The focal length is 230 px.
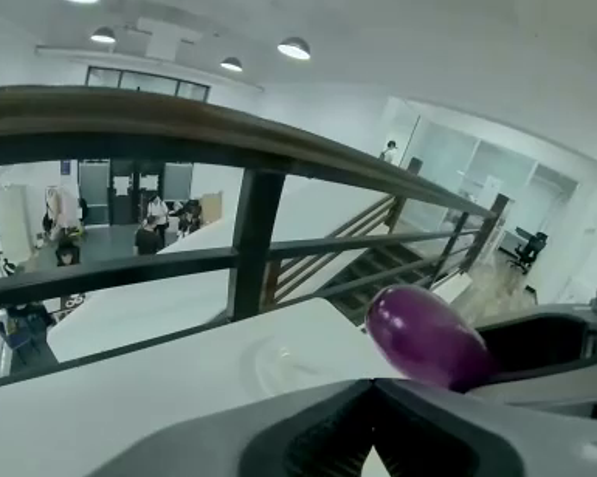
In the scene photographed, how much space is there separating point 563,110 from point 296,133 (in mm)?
3361

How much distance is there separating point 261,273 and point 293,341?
0.621ft

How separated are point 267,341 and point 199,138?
0.28 m

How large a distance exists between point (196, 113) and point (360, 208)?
9.707ft

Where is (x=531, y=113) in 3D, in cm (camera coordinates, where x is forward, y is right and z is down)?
(174.5, 257.2, -165.0)

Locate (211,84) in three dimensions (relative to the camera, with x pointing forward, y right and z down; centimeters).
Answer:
(642.0, -268.9, -438.8)

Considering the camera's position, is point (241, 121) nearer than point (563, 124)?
Yes

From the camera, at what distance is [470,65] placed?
2.25 metres

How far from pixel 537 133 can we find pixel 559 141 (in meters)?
0.28

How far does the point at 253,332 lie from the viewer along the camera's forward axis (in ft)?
1.09

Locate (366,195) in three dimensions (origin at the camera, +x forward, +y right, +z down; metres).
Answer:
(3.062, 0.893, -0.594)

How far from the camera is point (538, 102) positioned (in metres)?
1.65

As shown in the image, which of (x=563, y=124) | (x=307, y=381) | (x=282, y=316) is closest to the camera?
(x=307, y=381)

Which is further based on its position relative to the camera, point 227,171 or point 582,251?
point 227,171

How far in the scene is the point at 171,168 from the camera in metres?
7.24

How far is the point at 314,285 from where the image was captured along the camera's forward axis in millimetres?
3134

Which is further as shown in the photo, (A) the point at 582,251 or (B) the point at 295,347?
(A) the point at 582,251

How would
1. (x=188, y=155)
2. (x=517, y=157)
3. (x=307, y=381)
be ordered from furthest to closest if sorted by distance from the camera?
1. (x=517, y=157)
2. (x=188, y=155)
3. (x=307, y=381)

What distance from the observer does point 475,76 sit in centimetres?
223.1

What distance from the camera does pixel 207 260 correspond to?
1.376ft

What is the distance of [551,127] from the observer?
61.87 inches

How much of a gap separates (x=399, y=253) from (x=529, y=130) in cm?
248.9

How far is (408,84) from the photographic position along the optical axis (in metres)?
3.03
